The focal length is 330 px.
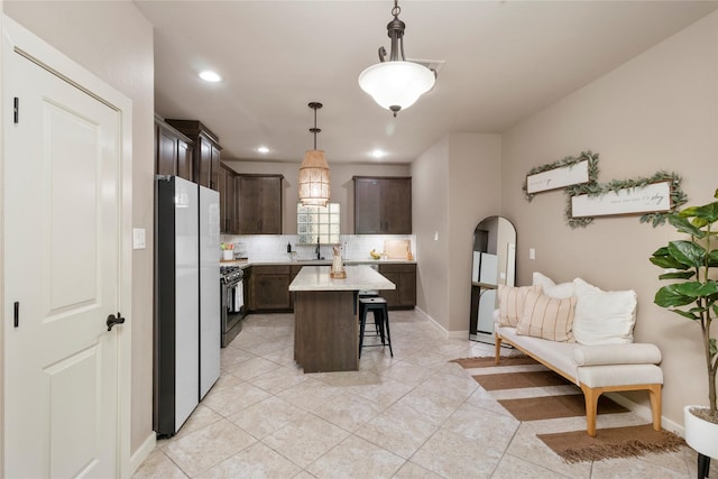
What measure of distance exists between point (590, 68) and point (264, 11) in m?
2.68

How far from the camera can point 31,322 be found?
4.46 feet

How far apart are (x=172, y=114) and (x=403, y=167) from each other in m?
4.25

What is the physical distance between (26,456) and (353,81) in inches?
124

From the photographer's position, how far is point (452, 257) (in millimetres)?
4613

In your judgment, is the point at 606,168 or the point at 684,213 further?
the point at 606,168

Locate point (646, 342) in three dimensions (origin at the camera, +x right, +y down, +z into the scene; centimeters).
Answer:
(223, 80, 260)

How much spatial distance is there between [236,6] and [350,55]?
34.8 inches

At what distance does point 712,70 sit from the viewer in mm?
2146

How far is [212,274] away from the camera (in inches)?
120

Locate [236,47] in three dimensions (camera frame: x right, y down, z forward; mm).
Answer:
(-923, -1441, 2512)

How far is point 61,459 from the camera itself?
151 cm

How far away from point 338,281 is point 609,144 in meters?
2.75

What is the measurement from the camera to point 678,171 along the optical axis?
7.77ft

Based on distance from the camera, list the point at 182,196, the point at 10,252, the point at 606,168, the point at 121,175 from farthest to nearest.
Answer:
the point at 606,168 → the point at 182,196 → the point at 121,175 → the point at 10,252

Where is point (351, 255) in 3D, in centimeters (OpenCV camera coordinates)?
(-15, 32, 679)

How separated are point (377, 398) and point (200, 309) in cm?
168

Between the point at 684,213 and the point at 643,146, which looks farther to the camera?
the point at 643,146

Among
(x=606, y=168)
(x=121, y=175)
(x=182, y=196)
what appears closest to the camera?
(x=121, y=175)

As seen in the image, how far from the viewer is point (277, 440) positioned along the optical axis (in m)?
2.30

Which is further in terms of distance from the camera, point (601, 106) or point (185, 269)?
point (601, 106)

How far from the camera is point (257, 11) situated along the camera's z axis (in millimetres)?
2107

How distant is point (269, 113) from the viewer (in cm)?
388
